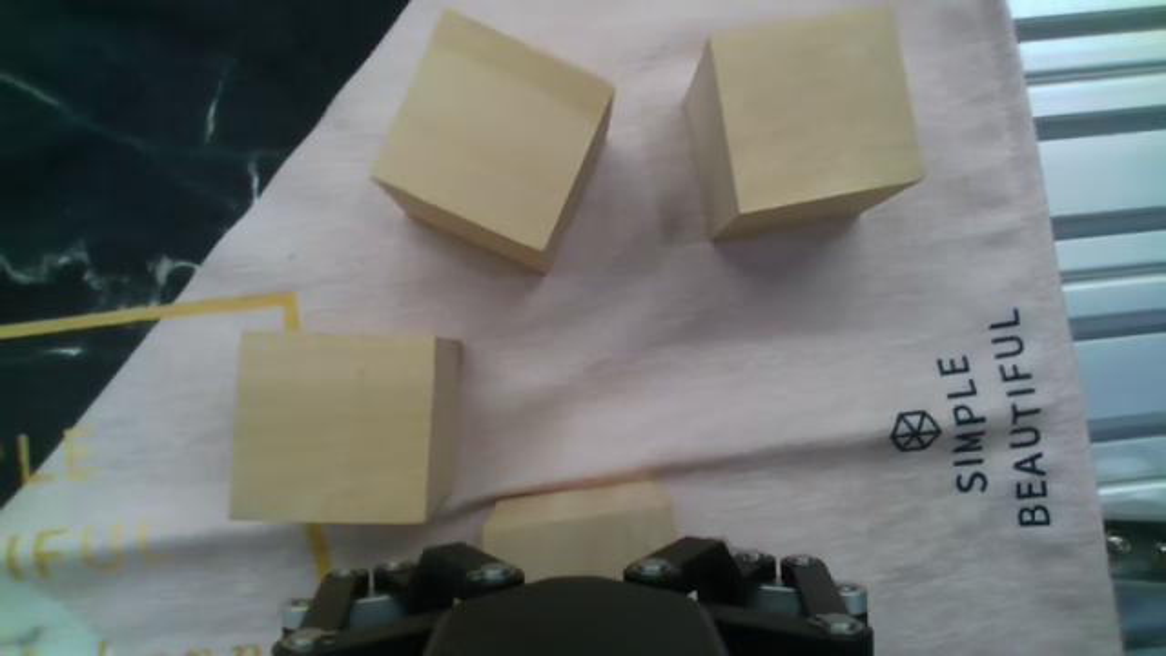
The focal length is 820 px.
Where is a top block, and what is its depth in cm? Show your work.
Position in the image: (804, 135)
Edge pixels: (693, 141), (910, 102)
Span in the image = √((910 − 693)² + (141 − 102)²) = 220 px
Real span ≈ 7.5 cm
Distance from the camera = focal length × real span / span in the image = 820 × 7.5 / 220 = 28.0 cm
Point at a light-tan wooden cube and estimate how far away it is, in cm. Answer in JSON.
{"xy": [565, 534], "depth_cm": 25.7}
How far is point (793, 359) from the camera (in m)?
0.316
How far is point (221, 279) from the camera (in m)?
0.314
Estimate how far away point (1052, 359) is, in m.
0.312
